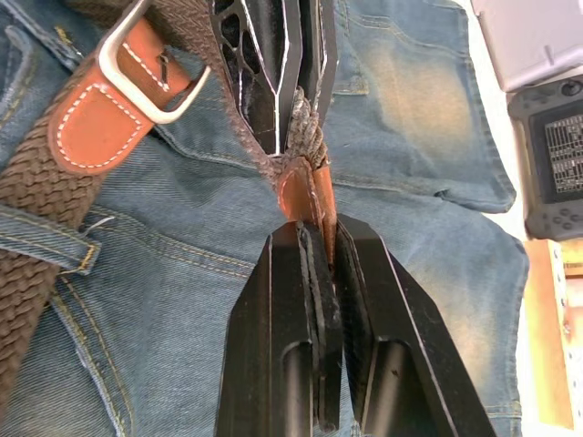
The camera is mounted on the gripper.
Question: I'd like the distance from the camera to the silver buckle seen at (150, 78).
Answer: 14.5 cm

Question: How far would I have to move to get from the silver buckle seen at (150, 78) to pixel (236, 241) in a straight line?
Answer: 9.8 cm

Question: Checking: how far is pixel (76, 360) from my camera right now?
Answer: 14.9 cm

